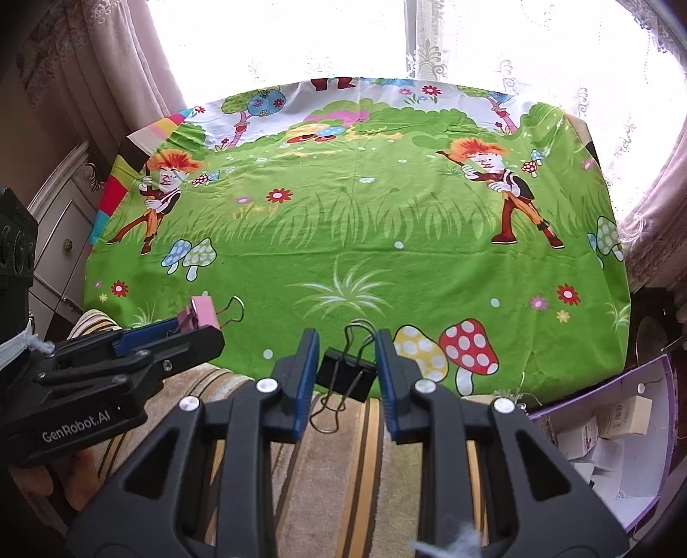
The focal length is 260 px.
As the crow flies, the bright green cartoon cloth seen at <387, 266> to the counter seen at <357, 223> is 70 mm.
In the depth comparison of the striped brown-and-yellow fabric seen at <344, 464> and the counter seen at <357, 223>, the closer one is the striped brown-and-yellow fabric.
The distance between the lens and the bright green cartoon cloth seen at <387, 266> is 276 mm.
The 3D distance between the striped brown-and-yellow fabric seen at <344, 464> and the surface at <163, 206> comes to 499 mm.
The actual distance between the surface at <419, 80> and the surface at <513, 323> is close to 575 mm.
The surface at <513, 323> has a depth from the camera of 221 mm.
